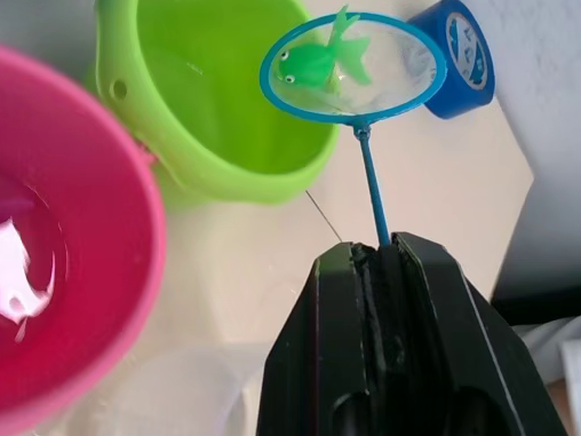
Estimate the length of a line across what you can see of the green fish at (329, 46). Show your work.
Actual size ≈ 3.9 cm
Edge pixels: (285, 50), (368, 44)
Size in pixels = √((368 − 285)² + (50 − 44)²) = 83 px
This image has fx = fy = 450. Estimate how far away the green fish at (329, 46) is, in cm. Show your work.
Distance from the camera = focal length × actual size / size in pixels = 450 × 3.9 / 83 = 21.1 cm
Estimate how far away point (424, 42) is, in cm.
21.1
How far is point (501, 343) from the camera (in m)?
0.061
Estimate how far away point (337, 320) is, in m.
0.064
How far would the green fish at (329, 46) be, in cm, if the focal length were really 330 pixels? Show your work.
Distance from the camera = focal length × actual size / size in pixels = 330 × 3.9 / 83 = 15.5 cm
